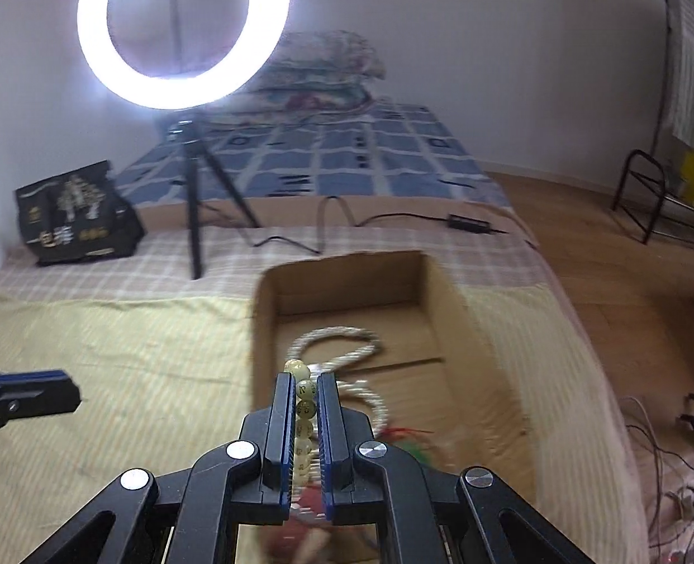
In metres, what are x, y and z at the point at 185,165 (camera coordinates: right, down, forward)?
(-0.199, -0.150, 0.382)

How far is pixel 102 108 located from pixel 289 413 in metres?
1.04

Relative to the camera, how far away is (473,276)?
0.41 metres

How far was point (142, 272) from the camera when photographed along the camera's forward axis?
415 millimetres

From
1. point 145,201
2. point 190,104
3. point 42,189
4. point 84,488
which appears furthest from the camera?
point 145,201

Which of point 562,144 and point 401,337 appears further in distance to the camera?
point 562,144

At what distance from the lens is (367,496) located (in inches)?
2.63

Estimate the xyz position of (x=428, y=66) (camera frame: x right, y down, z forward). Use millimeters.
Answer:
(388, -947, 1283)

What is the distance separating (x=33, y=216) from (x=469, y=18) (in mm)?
1654

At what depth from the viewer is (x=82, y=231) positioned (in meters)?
0.41

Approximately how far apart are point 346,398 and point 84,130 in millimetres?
925

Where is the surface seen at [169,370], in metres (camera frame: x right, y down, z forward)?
(-0.170, 0.086, 0.292)

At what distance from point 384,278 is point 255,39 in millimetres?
279

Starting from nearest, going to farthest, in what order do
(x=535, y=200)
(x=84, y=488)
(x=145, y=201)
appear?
(x=84, y=488), (x=145, y=201), (x=535, y=200)

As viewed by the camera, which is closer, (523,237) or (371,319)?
(371,319)

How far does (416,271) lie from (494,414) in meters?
0.16

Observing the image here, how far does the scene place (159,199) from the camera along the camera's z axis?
620mm

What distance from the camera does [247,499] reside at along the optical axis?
2.40 inches

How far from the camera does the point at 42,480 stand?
178 millimetres

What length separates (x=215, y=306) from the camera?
1.168ft

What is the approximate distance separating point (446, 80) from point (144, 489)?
1.66 meters

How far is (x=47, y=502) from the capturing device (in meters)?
0.16

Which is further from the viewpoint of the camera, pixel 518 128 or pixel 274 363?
pixel 518 128
